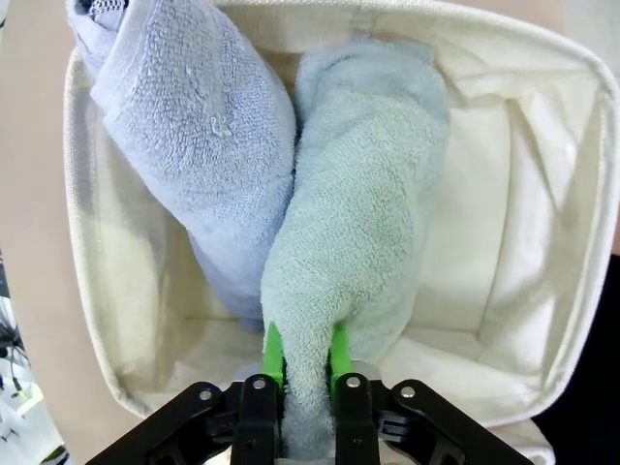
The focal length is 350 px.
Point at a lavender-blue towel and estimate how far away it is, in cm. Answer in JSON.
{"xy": [204, 145], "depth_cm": 13.4}
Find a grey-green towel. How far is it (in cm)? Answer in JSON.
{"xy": [363, 233], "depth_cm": 13.6}
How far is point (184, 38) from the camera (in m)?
0.103
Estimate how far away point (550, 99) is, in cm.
17.1
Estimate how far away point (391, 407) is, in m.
0.095
